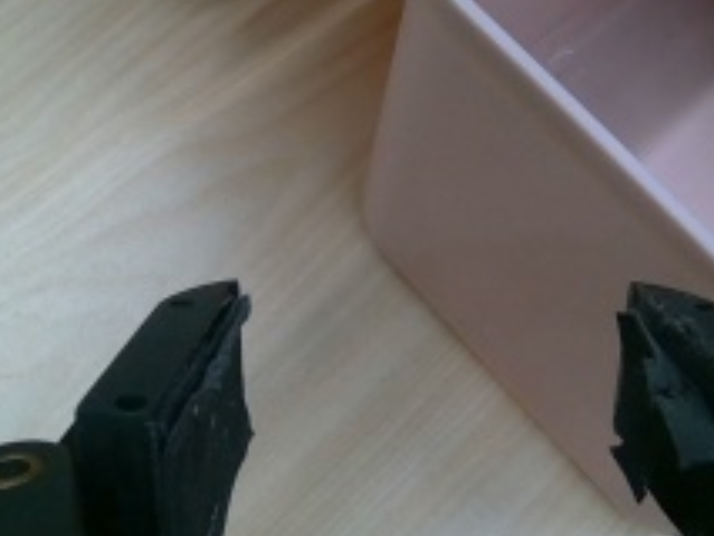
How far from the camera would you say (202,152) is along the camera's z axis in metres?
0.24

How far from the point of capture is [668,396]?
8.2 cm

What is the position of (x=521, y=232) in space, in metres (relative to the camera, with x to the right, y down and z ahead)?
(0.034, -0.007, 0.151)

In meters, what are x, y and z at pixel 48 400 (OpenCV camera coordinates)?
(-0.090, 0.039, 0.211)

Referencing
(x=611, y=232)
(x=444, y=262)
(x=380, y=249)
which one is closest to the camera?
(x=611, y=232)

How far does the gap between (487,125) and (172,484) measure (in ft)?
0.29

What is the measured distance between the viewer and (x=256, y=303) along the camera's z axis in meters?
0.23

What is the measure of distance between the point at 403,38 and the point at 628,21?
168mm

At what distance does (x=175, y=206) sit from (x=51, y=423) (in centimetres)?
7.6

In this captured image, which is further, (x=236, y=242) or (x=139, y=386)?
(x=236, y=242)

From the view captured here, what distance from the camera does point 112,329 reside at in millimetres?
220

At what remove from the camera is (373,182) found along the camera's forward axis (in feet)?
0.67

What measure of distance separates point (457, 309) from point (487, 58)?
0.10m

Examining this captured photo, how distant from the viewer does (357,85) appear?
0.837 feet

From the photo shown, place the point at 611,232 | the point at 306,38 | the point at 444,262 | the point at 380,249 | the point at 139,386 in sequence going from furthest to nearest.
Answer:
the point at 306,38 > the point at 380,249 > the point at 444,262 > the point at 611,232 > the point at 139,386

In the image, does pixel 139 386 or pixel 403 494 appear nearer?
pixel 139 386

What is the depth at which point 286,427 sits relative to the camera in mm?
216

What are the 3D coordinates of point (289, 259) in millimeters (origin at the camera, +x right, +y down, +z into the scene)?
(-21, -2, 233)

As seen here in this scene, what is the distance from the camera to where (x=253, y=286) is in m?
0.23

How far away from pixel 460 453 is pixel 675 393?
0.14 metres

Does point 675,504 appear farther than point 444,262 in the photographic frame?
No

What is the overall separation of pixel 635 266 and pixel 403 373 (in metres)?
0.11

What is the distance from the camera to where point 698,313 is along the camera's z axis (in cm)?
8.7
